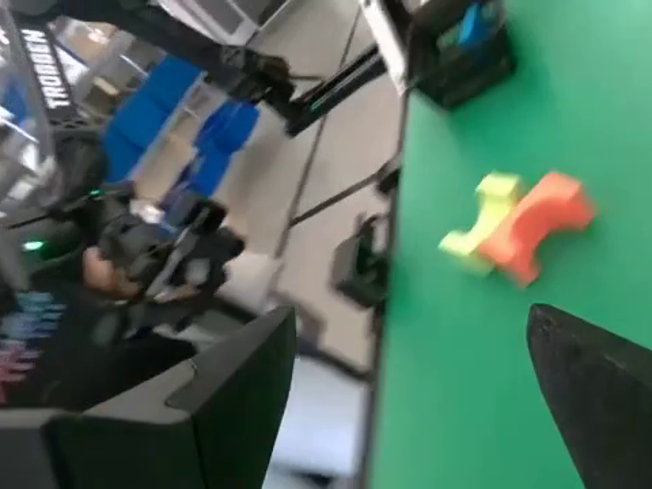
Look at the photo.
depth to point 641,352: 2.8in
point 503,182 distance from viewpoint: 11.2in
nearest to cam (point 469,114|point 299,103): point 469,114
